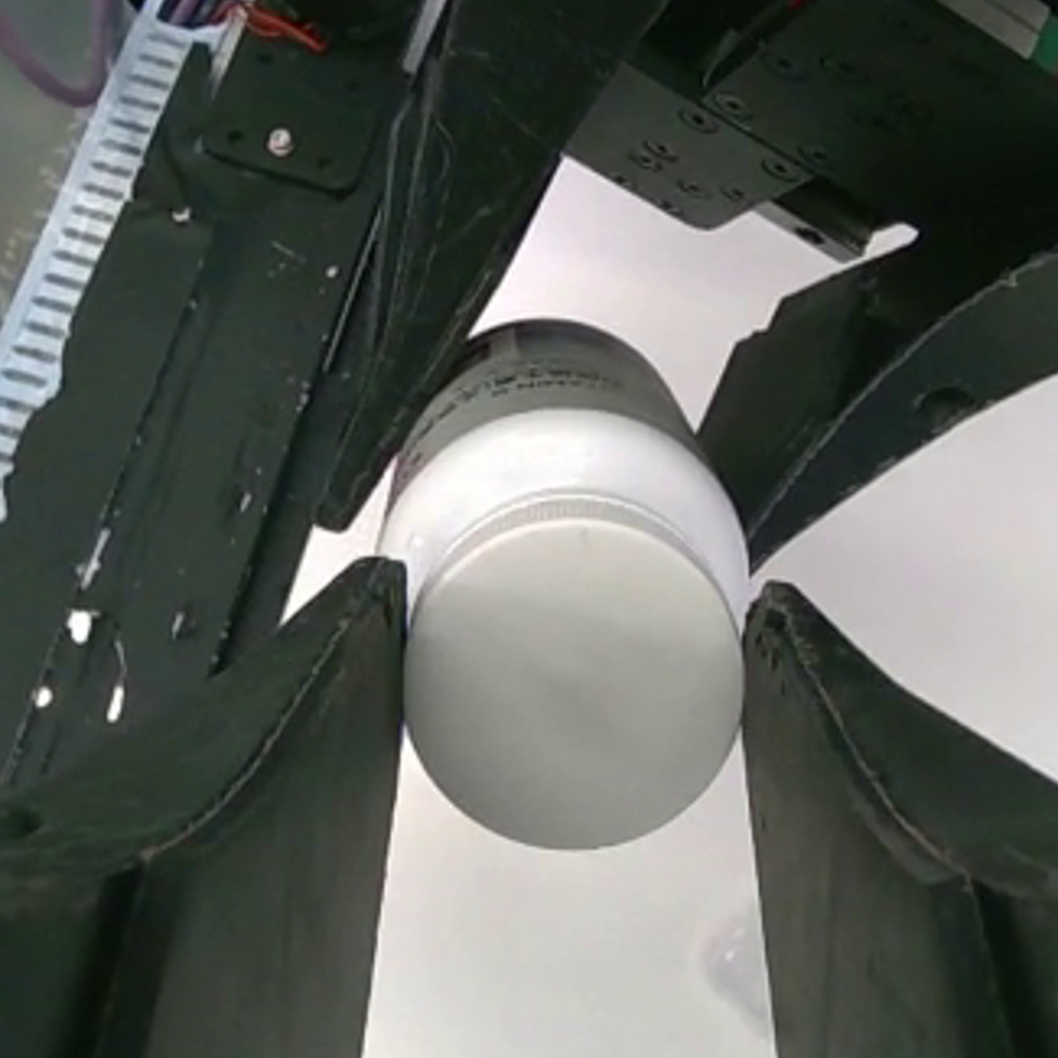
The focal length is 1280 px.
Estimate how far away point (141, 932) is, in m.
0.065
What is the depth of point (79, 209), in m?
0.537
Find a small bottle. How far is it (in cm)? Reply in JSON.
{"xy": [568, 535], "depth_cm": 14.1}
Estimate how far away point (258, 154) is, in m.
0.547
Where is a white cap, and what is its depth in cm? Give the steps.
Position in the image: (574, 662)
Edge pixels: (574, 499), (574, 848)
Apparent size = 848 - 499 = 349 px
Actual size: about 4.1 cm
Depth = focal length * actual size / apparent size = 1280 * 4.1 / 349 = 15.0 cm
